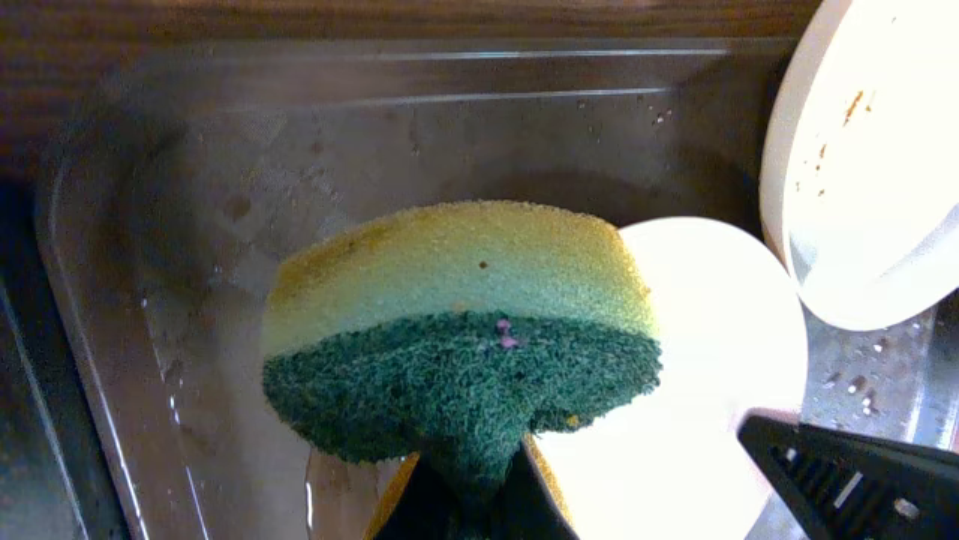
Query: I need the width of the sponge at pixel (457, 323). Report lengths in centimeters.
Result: approx. 4 centimeters
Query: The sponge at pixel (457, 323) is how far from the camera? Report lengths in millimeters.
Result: approx. 61 millimeters
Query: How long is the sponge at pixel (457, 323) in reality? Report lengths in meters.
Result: approx. 0.06 meters
